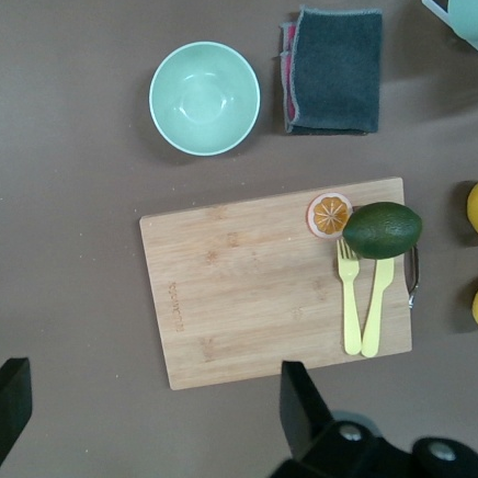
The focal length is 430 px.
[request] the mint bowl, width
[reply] 11.9 centimeters
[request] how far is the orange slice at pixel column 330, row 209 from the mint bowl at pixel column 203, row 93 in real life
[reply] 20.9 centimeters
